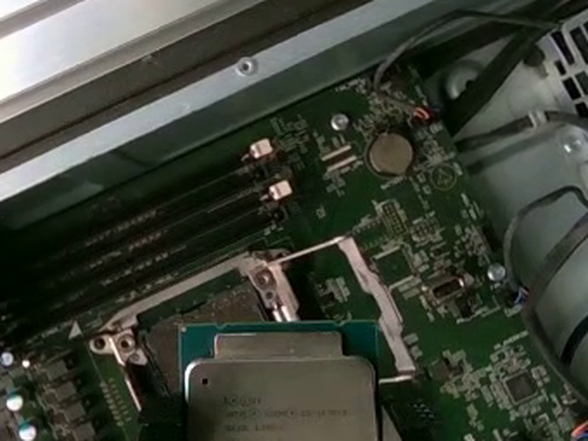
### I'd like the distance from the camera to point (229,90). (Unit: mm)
176 mm

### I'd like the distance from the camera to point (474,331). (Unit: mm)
330 mm

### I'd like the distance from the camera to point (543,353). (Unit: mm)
327 mm

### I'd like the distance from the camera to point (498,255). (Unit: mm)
330 mm

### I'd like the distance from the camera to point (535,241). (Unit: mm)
342 mm

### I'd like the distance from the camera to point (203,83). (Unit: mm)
173 mm

